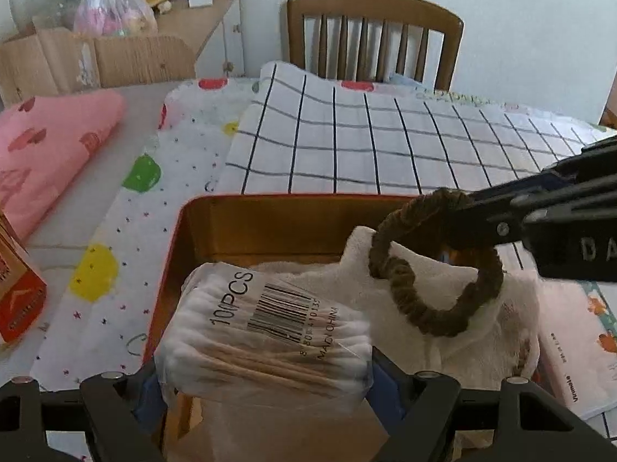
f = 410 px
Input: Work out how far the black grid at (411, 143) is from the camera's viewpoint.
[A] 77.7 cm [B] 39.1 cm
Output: [B] 39.1 cm
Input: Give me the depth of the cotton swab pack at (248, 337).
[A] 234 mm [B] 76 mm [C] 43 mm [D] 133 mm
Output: [D] 133 mm
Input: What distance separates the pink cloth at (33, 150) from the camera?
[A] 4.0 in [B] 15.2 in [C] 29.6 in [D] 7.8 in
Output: [B] 15.2 in
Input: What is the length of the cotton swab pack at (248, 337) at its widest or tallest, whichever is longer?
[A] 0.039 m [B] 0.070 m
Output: [B] 0.070 m
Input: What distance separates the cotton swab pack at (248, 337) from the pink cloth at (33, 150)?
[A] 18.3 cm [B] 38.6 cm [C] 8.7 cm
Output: [B] 38.6 cm
